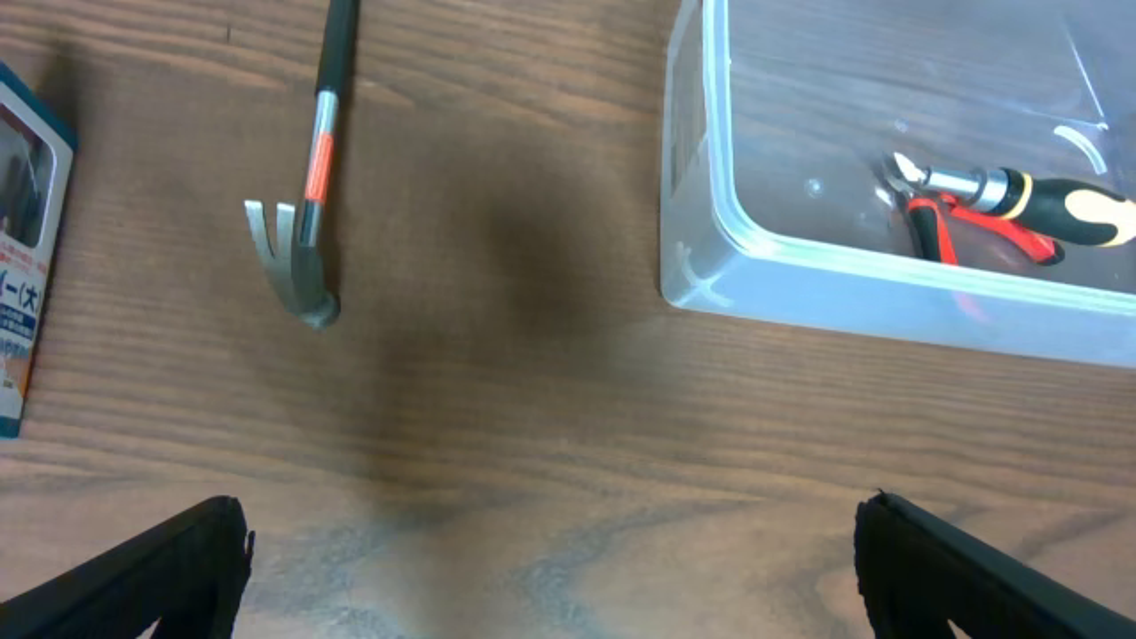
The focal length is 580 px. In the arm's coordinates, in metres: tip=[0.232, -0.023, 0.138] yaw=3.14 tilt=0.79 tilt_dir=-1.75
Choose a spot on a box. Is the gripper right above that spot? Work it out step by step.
Box: pixel (38, 141)
Going straight down, the gripper lands at: (501, 515)
Gap right in the image ≈ -0.193 m
Gap up in the image ≈ 0.141 m
Image right, in the arm's axes = (cos(yaw), sin(yaw)) = (cos(3.14), sin(3.14)) = (-1.000, 0.002)
Image up, in the arm's axes = (-sin(yaw), cos(yaw)) = (-0.002, -1.000)
Move = gap right · image right + gap up · image up = -0.193 · (-1.000, 0.002) + 0.141 · (-0.002, -1.000) = (0.193, -0.141) m
Target = tip + move = (0.232, -0.023) + (0.193, -0.141) = (0.425, -0.164) m
Distance to move = √(0.193² + (-0.141)²) = 0.239 m
Lined up (within 0.02 m)? 0.239 ≥ 0.02, so no
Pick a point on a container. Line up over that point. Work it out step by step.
Container: pixel (819, 86)
Going straight down, the gripper lands at: (501, 515)
Gap right in the image ≈ 0.173 m
Gap up in the image ≈ 0.238 m
Image right, in the arm's axes = (cos(yaw), sin(yaw)) = (cos(3.14), sin(3.14)) = (-1.000, 0.002)
Image up, in the arm's axes = (-sin(yaw), cos(yaw)) = (-0.002, -1.000)
Move = gap right · image right + gap up · image up = 0.173 · (-1.000, 0.002) + 0.238 · (-0.002, -1.000) = (-0.173, -0.238) m
Target = tip + move = (0.232, -0.023) + (-0.173, -0.238) = (0.059, -0.261) m
Distance to move = √((-0.173)² + (-0.238)²) = 0.294 m
Lined up to begin with (within 0.02 m)? 0.294 ≥ 0.02, so no
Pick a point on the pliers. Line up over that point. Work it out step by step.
Pliers: pixel (932, 206)
Going straight down, the gripper lands at: (501, 515)
Gap right in the image ≈ 0.212 m
Gap up in the image ≈ 0.151 m
Image right, in the arm's axes = (cos(yaw), sin(yaw)) = (cos(3.14), sin(3.14)) = (-1.000, 0.002)
Image up, in the arm's axes = (-sin(yaw), cos(yaw)) = (-0.002, -1.000)
Move = gap right · image right + gap up · image up = 0.212 · (-1.000, 0.002) + 0.151 · (-0.002, -1.000) = (-0.212, -0.151) m
Target = tip + move = (0.232, -0.023) + (-0.212, -0.151) = (0.020, -0.174) m
Distance to move = √((-0.212)² + (-0.151)²) = 0.260 m
Lined up to begin with (within 0.02 m)? 0.260 ≥ 0.02, so no
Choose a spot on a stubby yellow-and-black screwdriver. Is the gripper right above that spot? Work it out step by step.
Stubby yellow-and-black screwdriver: pixel (1067, 210)
Going straight down, the gripper lands at: (501, 515)
Gap right in the image ≈ 0.273 m
Gap up in the image ≈ 0.146 m
Image right, in the arm's axes = (cos(yaw), sin(yaw)) = (cos(3.14), sin(3.14)) = (-1.000, 0.002)
Image up, in the arm's axes = (-sin(yaw), cos(yaw)) = (-0.002, -1.000)
Move = gap right · image right + gap up · image up = 0.273 · (-1.000, 0.002) + 0.146 · (-0.002, -1.000) = (-0.273, -0.145) m
Target = tip + move = (0.232, -0.023) + (-0.273, -0.145) = (-0.041, -0.168) m
Distance to move = √((-0.273)² + (-0.145)²) = 0.309 m
Lined up (within 0.02 m)? 0.309 ≥ 0.02, so no
